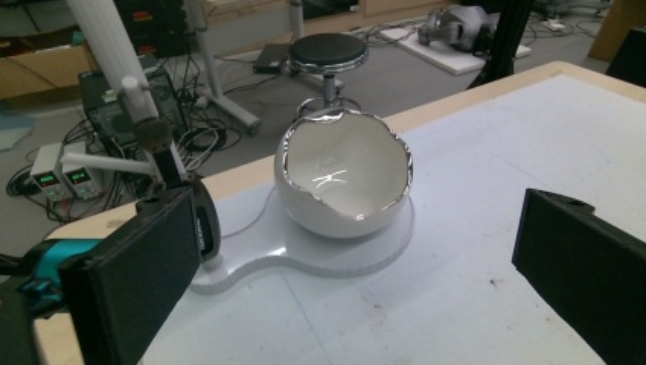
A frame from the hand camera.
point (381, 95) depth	192.9 cm
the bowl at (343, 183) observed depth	37.5 cm
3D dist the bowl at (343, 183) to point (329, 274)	10.6 cm
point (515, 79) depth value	67.0 cm
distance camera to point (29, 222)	129.2 cm
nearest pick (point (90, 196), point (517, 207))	point (517, 207)
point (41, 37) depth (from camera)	194.3 cm
